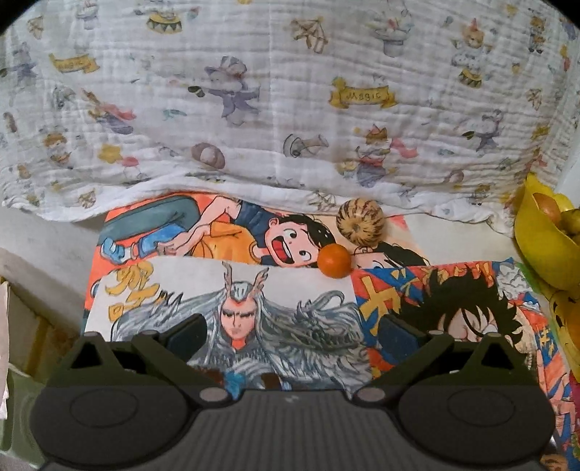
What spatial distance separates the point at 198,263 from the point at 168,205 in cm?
8.6

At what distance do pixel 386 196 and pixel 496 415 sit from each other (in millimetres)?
311

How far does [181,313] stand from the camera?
0.211 metres

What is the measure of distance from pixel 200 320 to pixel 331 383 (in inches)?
4.91

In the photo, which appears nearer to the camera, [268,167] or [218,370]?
[218,370]

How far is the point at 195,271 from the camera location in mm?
238

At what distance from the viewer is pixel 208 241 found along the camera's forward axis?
10.42 inches

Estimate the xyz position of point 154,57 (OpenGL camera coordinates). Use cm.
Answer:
(-13.1, 18.4, -17.9)

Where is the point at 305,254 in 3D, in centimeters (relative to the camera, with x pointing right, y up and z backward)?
(1.3, -0.3, -28.0)

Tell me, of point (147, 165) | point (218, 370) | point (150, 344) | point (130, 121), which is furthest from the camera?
point (147, 165)

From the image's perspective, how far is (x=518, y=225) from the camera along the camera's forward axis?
1.052 ft

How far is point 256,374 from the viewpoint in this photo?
189mm

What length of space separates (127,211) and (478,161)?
453 mm

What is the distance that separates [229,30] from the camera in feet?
0.555

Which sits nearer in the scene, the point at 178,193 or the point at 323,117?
the point at 323,117

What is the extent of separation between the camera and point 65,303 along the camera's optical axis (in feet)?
1.743

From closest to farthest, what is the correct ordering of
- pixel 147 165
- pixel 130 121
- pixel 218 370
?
pixel 218 370, pixel 130 121, pixel 147 165

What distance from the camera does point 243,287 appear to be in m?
0.237

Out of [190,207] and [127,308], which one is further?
[190,207]

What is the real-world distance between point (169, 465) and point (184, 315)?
19.0cm

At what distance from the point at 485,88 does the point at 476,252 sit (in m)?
0.223

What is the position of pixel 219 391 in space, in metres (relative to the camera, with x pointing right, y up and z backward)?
(-0.019, -0.036, -0.061)

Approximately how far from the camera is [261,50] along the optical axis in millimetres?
187
